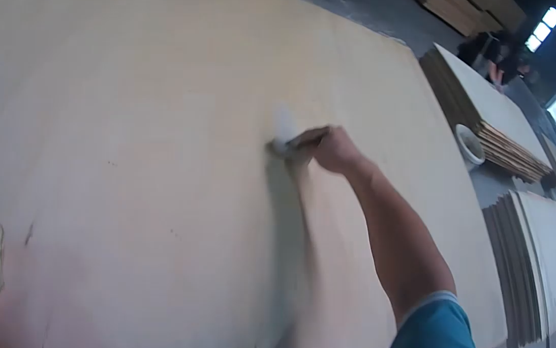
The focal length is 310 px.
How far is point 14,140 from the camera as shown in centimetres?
36.0

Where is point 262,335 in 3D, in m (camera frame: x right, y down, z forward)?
(-0.014, 0.242, 0.419)

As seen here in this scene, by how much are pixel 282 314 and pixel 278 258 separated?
94 mm

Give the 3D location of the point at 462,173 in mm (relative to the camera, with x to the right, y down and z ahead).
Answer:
(640, 28, 950)

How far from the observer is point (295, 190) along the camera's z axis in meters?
0.593

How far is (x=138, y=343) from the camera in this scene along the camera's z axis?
13.17 inches

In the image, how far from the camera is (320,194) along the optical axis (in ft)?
1.997

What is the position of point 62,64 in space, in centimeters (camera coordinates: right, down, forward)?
(-38.7, -18.3, 43.7)

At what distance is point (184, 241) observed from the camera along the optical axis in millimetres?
440

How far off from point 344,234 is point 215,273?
0.257m

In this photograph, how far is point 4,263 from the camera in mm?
285

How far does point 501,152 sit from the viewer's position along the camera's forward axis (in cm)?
257.5

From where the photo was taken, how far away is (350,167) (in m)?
0.502

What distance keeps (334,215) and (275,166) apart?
5.87 inches

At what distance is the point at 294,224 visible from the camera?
21.60 inches
